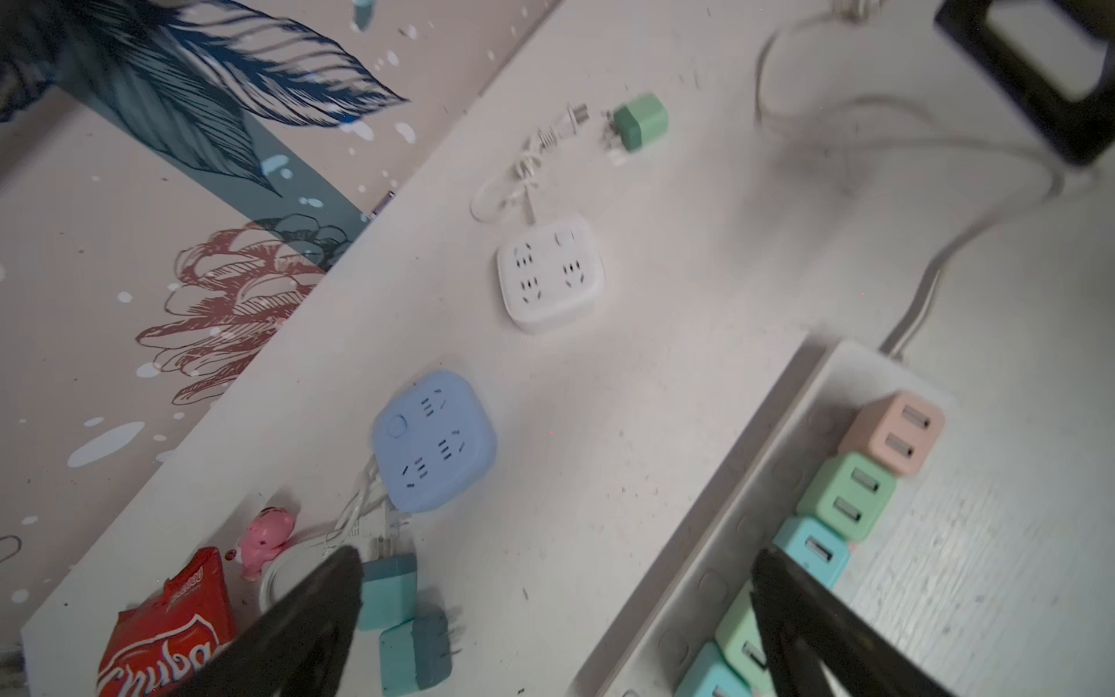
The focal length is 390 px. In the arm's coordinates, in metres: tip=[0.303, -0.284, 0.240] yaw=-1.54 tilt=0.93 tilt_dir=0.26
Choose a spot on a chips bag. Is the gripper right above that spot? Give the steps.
Chips bag: pixel (168, 635)
Where the gripper would land: (639, 541)
Offset right in the image ≈ -0.394 m
Offset up in the image ≈ -0.065 m
Image right, in the arm's axes = (cos(yaw), sin(yaw)) = (cos(-1.54), sin(-1.54)) = (0.031, -1.000)
Image up, in the arm's axes = (-sin(yaw), cos(yaw)) = (1.000, 0.031)
Move = offset right × image right + offset up × image up = -0.394 × (0.031, -1.000) + (-0.065) × (1.000, 0.031) = (-0.077, 0.392) m
Target = tip + move = (0.303, -0.284) + (-0.077, 0.392) = (0.226, 0.108) m
Length of the move = √((-0.077)² + 0.392²) = 0.399 m
Lined up (within 0.02 m)? 0.399 ≥ 0.02, so no
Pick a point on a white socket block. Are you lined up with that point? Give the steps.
White socket block: pixel (551, 267)
Where the gripper would land: (639, 541)
Offset right in the image ≈ -0.056 m
Offset up in the image ≈ 0.218 m
Image right, in the arm's axes = (cos(yaw), sin(yaw)) = (cos(-1.54), sin(-1.54)) = (0.031, -1.000)
Image up, in the arm's axes = (-sin(yaw), cos(yaw)) = (1.000, 0.031)
Move = offset right × image right + offset up × image up = -0.056 × (0.031, -1.000) + 0.218 × (1.000, 0.031) = (0.216, 0.063) m
Target = tip + move = (0.303, -0.284) + (0.216, 0.063) = (0.519, -0.221) m
Length of the move = √(0.216² + 0.063²) = 0.225 m
Lined up (within 0.02 m)? 0.225 ≥ 0.02, so no
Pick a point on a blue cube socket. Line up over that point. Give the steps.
Blue cube socket: pixel (431, 429)
Where the gripper would land: (639, 541)
Offset right in the image ≈ -0.168 m
Offset up in the image ≈ 0.084 m
Image right, in the arm's axes = (cos(yaw), sin(yaw)) = (cos(-1.54), sin(-1.54)) = (0.031, -1.000)
Image up, in the arm's axes = (-sin(yaw), cos(yaw)) = (1.000, 0.031)
Move = offset right × image right + offset up × image up = -0.168 × (0.031, -1.000) + 0.084 × (1.000, 0.031) = (0.079, 0.171) m
Target = tip + move = (0.303, -0.284) + (0.079, 0.171) = (0.382, -0.113) m
Length of the move = √(0.079² + 0.171²) = 0.188 m
Lined up before moving (within 0.02 m)? 0.188 ≥ 0.02, so no
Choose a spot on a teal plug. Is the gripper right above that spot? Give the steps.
Teal plug: pixel (416, 654)
Where the gripper would land: (639, 541)
Offset right in the image ≈ -0.165 m
Offset up in the image ≈ -0.069 m
Image right, in the arm's axes = (cos(yaw), sin(yaw)) = (cos(-1.54), sin(-1.54)) = (0.031, -1.000)
Image up, in the arm's axes = (-sin(yaw), cos(yaw)) = (1.000, 0.031)
Move = offset right × image right + offset up × image up = -0.165 × (0.031, -1.000) + (-0.069) × (1.000, 0.031) = (-0.074, 0.163) m
Target = tip + move = (0.303, -0.284) + (-0.074, 0.163) = (0.229, -0.121) m
Length of the move = √((-0.074)² + 0.163²) = 0.179 m
Lined up (within 0.02 m)? 0.179 ≥ 0.02, so no
